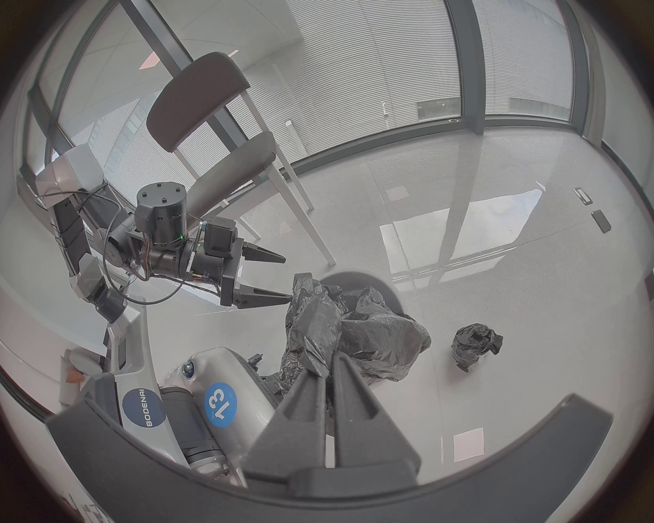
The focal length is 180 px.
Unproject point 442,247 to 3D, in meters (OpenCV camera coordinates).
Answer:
(0.390, -0.051, 0.527)

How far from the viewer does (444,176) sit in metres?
0.676

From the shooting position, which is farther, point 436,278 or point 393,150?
point 393,150

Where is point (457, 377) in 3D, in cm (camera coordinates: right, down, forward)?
(33.4, 29.1, 33.5)

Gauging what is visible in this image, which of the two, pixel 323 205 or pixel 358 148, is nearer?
pixel 323 205

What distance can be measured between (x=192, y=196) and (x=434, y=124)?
1.355m

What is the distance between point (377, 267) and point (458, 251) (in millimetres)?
281

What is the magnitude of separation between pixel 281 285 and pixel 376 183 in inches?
26.02

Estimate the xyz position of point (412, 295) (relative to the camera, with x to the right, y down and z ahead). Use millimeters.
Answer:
(259, 97, 495)

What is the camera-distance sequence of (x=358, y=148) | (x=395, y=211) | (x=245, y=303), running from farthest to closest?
(x=358, y=148)
(x=395, y=211)
(x=245, y=303)

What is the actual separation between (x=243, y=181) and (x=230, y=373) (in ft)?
1.387

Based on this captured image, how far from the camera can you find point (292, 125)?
0.927m

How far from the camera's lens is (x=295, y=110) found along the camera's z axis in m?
0.854

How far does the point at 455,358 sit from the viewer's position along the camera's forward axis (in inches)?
12.35

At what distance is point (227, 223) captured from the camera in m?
0.201

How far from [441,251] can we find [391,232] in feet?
0.645

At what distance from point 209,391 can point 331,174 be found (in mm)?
1122

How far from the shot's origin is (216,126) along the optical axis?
736mm

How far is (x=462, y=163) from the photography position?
67.4 centimetres

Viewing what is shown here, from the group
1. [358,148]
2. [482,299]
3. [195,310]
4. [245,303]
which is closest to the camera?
[245,303]

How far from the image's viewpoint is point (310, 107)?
0.844m

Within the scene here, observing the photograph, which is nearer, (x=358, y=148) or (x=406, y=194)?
(x=406, y=194)

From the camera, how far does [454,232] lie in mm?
534
